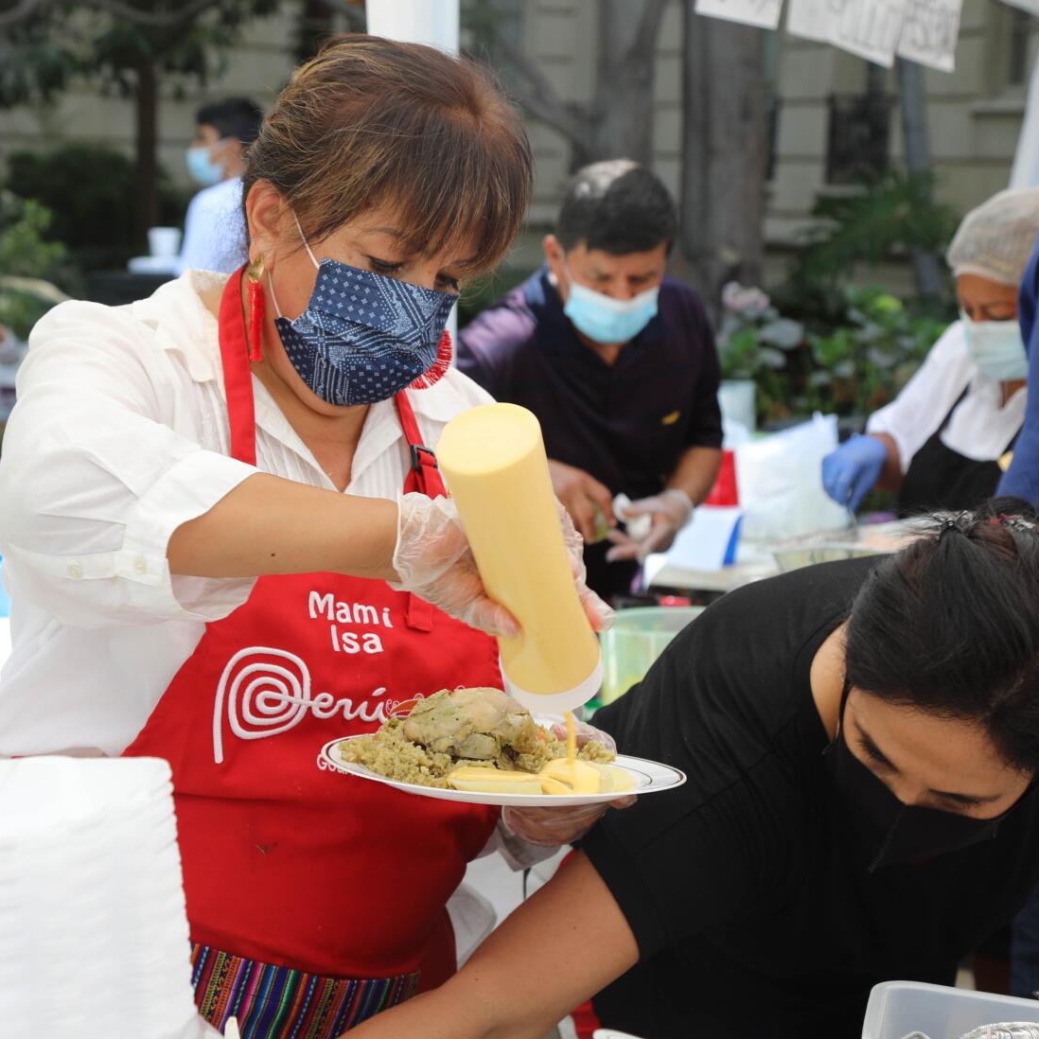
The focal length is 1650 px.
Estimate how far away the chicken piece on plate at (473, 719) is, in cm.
150.9
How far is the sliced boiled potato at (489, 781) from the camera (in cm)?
144.6
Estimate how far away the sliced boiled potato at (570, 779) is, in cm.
149.6
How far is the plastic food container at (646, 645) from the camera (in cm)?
290.0
